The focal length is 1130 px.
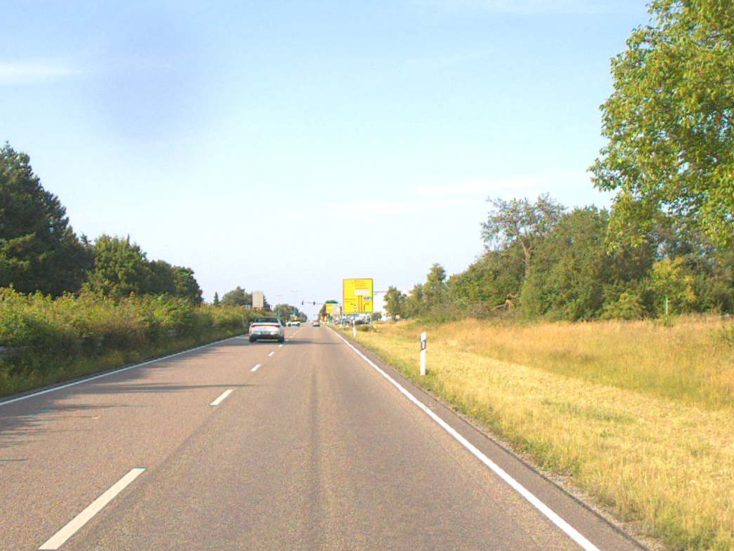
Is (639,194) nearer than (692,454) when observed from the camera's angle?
No

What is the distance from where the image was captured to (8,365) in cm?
2388

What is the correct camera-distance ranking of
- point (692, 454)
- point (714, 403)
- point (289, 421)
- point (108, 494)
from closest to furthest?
point (108, 494)
point (692, 454)
point (289, 421)
point (714, 403)

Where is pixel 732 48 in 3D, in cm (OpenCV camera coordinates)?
(766, -453, 2401)

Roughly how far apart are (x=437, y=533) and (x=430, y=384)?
17.5m

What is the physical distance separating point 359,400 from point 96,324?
14.5 meters

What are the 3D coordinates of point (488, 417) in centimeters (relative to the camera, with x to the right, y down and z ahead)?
(191, 214, 1789)

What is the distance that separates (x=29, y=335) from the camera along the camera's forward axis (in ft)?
83.3

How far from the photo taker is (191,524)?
8334 mm

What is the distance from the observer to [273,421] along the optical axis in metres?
16.7

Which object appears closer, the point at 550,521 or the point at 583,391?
the point at 550,521

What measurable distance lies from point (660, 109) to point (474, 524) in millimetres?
20156

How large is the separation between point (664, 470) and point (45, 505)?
5.85 metres

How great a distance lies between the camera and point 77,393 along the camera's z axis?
22221mm

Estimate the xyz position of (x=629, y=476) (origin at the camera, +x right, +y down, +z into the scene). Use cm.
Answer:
(252, 184, 1085)

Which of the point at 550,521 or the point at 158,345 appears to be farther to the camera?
the point at 158,345

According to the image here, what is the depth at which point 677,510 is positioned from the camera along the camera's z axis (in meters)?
8.89

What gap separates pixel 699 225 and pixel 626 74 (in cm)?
482

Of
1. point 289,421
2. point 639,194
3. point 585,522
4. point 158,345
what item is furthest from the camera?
point 158,345

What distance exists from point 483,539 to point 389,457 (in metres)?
4.77

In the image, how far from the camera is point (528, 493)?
1004 cm

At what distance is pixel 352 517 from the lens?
28.2 ft

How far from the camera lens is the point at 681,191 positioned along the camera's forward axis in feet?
98.6
